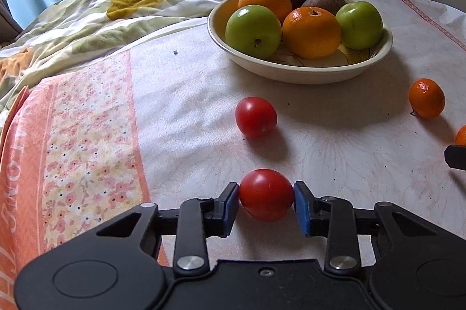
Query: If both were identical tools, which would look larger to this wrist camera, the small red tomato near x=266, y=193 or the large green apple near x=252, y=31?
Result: The small red tomato
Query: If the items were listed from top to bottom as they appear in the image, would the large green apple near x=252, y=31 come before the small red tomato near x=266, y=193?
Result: Yes
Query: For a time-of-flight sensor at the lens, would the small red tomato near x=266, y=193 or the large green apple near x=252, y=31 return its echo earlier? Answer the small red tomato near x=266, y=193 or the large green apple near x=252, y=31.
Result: The small red tomato
